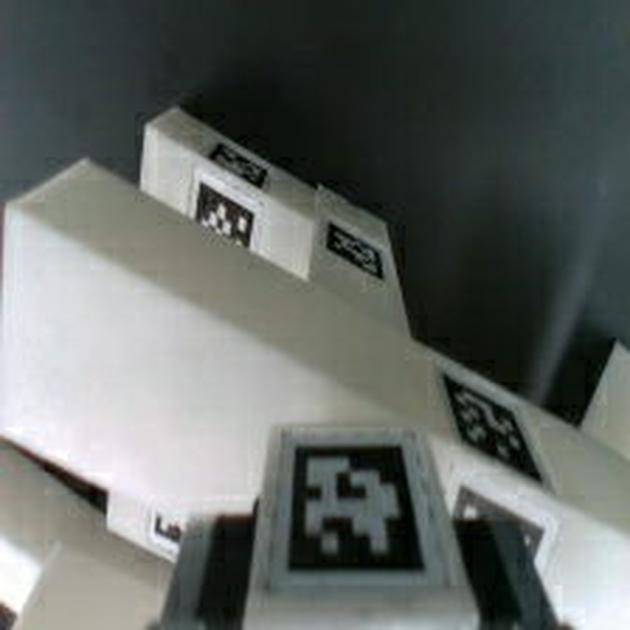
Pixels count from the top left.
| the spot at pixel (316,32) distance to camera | 17.2 cm |
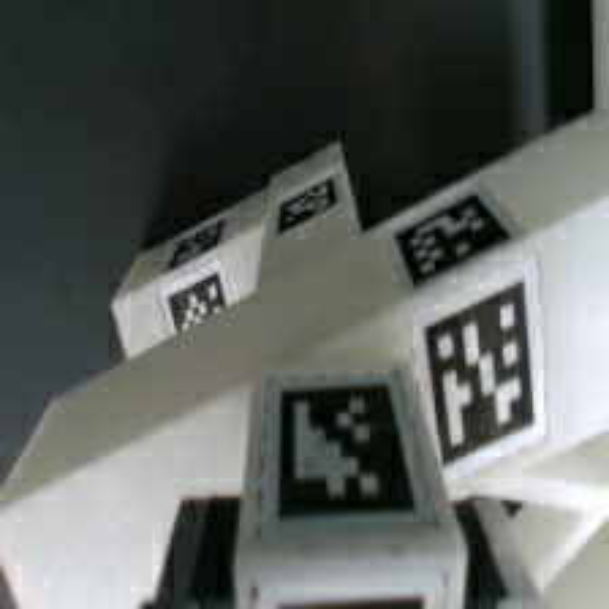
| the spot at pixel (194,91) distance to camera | 17.2 cm |
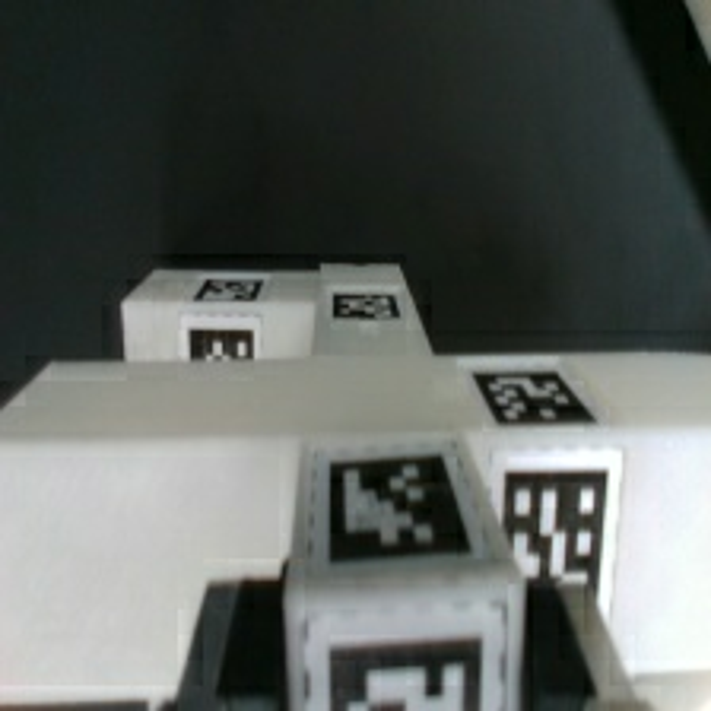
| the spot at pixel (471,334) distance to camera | 19.5 cm |
